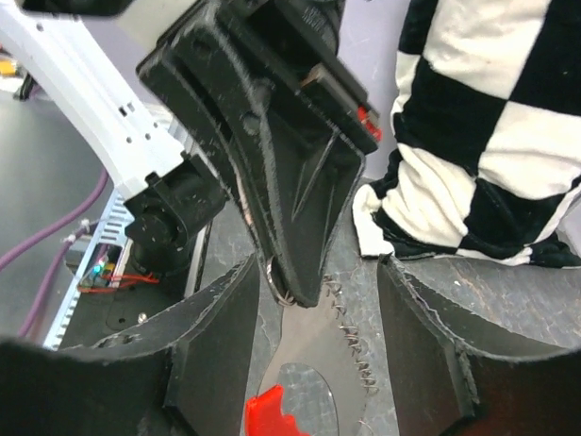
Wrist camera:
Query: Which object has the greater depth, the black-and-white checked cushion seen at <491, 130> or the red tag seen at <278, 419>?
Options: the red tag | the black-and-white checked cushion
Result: the black-and-white checked cushion
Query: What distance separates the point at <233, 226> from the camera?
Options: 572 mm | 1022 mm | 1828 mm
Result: 572 mm
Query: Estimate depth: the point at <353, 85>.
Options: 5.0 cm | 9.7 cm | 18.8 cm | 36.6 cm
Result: 18.8 cm
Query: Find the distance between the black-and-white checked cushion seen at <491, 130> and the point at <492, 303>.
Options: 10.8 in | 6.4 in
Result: 10.8 in
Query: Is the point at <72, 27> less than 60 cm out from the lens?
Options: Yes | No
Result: Yes
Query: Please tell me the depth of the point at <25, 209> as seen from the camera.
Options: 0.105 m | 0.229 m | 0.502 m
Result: 0.502 m
